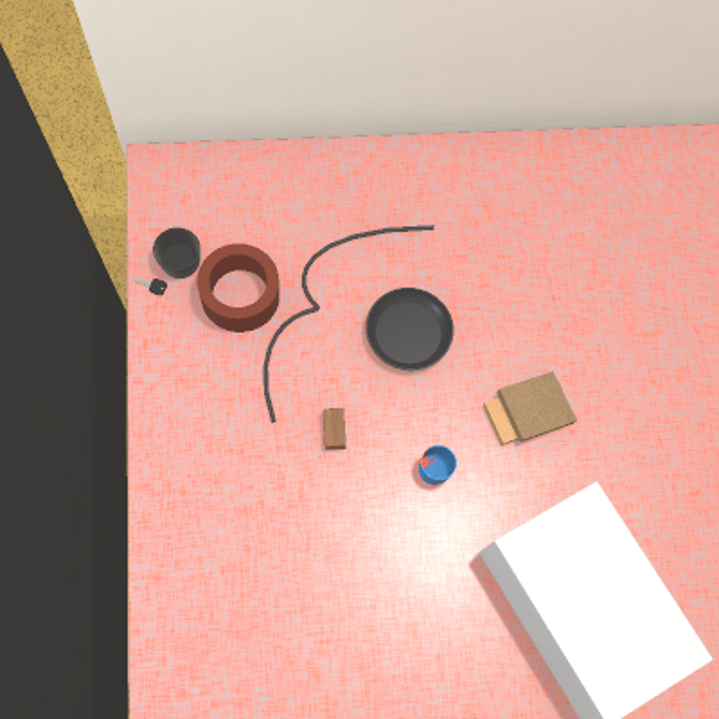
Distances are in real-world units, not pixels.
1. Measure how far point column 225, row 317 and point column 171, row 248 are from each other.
151 mm
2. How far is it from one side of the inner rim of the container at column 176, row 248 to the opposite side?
59 mm
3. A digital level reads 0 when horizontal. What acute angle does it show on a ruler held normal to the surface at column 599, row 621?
90°
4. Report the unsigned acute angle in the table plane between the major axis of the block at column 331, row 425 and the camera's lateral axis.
86°
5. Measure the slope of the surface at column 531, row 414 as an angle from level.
11°
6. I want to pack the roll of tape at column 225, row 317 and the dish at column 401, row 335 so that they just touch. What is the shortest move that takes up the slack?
122 mm
